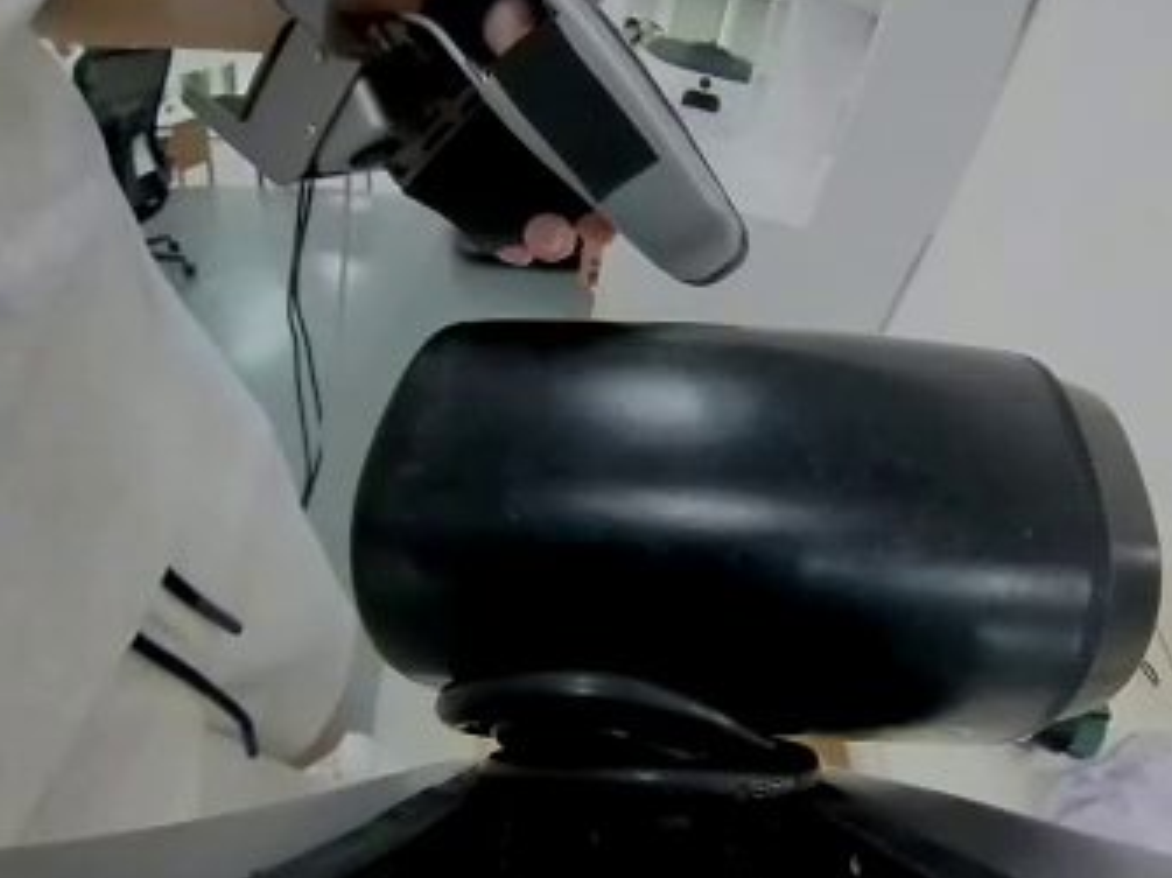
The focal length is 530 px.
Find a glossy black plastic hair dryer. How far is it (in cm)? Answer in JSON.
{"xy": [736, 533], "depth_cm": 7.6}
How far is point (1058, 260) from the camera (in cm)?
59.5
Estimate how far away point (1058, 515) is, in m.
0.069
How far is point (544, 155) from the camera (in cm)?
11.9
